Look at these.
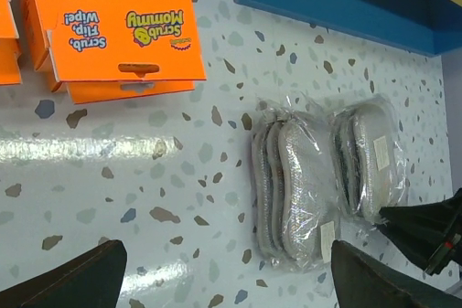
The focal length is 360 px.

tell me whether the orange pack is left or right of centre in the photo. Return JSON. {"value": "left"}
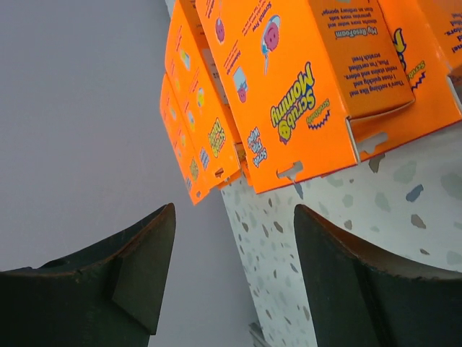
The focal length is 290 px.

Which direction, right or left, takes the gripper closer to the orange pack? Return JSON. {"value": "right"}
